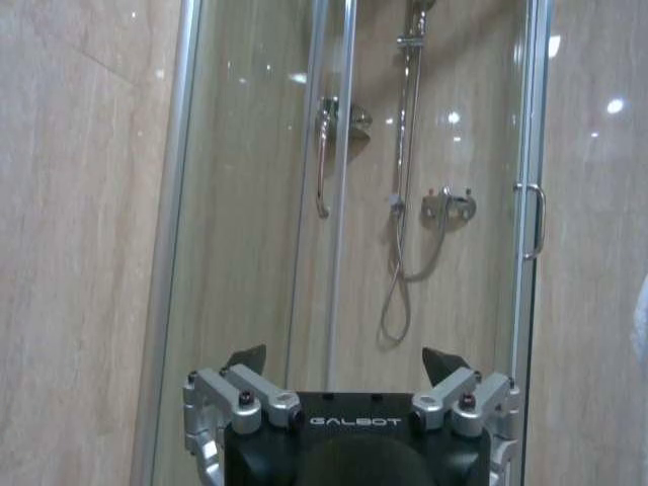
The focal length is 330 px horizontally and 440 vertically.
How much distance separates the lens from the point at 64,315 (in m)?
0.612

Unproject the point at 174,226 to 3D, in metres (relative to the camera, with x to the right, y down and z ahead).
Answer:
(-0.366, -0.029, 0.776)

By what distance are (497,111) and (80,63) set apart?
1.285 m

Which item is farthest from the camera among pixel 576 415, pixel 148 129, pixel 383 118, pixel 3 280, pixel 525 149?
pixel 383 118

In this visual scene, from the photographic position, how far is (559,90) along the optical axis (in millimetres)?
1175

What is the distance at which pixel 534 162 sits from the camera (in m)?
0.852

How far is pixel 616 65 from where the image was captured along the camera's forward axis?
1116mm

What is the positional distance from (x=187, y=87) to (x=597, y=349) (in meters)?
1.354

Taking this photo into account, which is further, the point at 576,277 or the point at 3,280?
the point at 576,277

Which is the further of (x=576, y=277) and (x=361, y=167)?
(x=361, y=167)

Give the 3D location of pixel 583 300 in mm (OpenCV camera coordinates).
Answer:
(844, 144, 1085)

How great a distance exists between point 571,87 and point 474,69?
0.332 meters

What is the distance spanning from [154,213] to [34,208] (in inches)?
8.65

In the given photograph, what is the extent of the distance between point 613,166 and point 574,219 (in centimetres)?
16.9

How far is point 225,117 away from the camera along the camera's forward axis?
2.522ft

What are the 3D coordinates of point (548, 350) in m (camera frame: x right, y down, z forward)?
(0.741, 0.276, 1.107)

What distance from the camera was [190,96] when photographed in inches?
31.81

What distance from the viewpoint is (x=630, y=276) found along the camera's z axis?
41.16 inches

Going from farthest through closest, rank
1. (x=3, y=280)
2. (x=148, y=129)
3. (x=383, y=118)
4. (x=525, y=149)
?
(x=383, y=118) > (x=525, y=149) > (x=148, y=129) > (x=3, y=280)

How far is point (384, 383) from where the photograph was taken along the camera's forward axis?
1299 mm

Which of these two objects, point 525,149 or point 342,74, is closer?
point 342,74

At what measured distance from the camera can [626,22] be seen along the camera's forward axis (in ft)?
3.663

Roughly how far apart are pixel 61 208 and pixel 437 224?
1.149 metres
